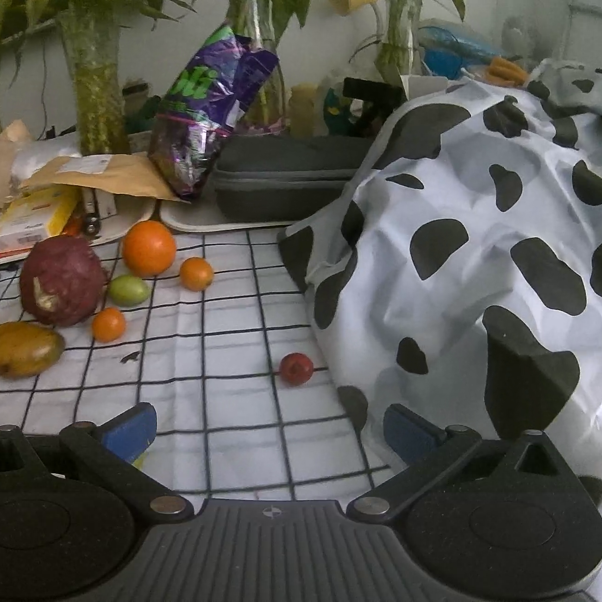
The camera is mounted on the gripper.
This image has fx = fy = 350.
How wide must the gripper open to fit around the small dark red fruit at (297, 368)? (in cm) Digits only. 2.2
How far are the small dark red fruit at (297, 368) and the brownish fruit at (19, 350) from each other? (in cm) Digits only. 20.6
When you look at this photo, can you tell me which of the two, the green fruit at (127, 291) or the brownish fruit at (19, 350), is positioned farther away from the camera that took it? green fruit
